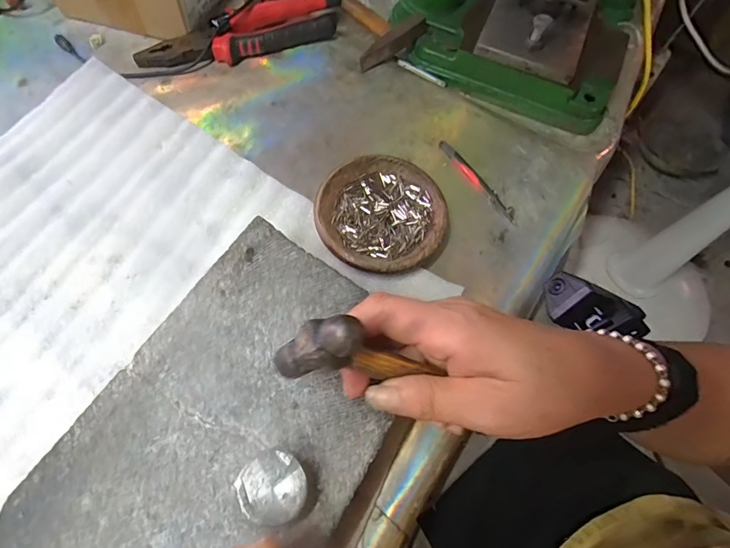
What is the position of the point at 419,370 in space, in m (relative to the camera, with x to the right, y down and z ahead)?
(0.027, 0.048, 0.208)

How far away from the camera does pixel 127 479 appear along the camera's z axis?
213 mm

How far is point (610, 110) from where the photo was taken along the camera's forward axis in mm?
478

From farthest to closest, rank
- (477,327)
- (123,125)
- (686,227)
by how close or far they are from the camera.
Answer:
(686,227) > (123,125) > (477,327)

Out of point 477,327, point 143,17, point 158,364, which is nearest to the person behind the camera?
point 477,327

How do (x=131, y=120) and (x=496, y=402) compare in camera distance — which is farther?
(x=131, y=120)

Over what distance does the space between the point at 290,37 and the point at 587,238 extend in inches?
31.05

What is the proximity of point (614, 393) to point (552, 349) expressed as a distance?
0.143 ft

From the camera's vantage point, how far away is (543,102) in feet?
1.47

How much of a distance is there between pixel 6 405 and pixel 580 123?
569 millimetres

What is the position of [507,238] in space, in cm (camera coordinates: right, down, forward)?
(12.6, -3.1, 37.3)

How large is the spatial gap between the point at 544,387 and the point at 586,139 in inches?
14.60

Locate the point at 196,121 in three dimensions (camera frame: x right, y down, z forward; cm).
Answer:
(-16.6, -15.0, 39.4)

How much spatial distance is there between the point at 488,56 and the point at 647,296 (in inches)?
28.16

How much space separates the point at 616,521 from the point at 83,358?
443 millimetres

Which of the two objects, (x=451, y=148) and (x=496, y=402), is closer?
(x=496, y=402)

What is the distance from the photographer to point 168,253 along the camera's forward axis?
33.2 centimetres

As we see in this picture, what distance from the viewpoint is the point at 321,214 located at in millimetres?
348

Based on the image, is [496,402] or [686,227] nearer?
[496,402]

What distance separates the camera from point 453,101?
0.44 m

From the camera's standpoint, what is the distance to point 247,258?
274mm

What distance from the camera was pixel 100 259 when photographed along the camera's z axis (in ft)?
1.06

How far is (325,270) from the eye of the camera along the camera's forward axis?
276 millimetres
